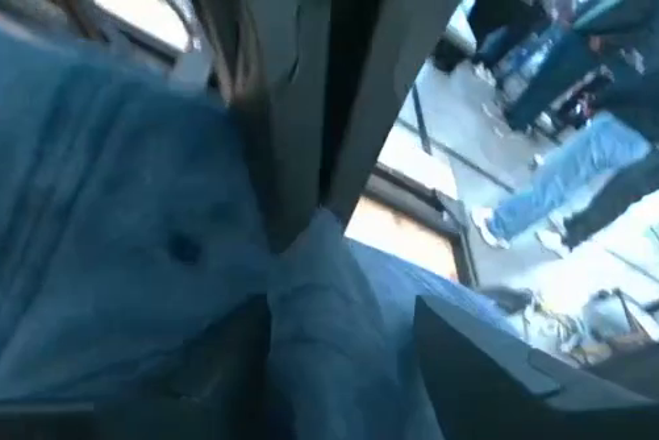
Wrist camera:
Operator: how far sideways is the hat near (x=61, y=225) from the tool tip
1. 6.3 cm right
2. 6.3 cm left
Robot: 2
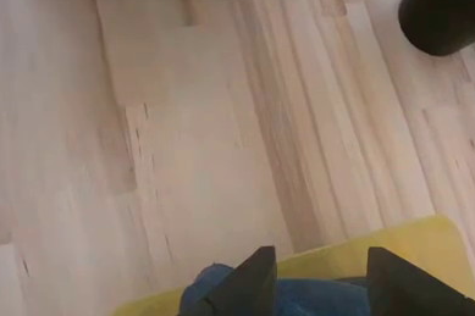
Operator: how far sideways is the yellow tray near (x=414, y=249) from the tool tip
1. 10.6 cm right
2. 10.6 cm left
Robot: 1
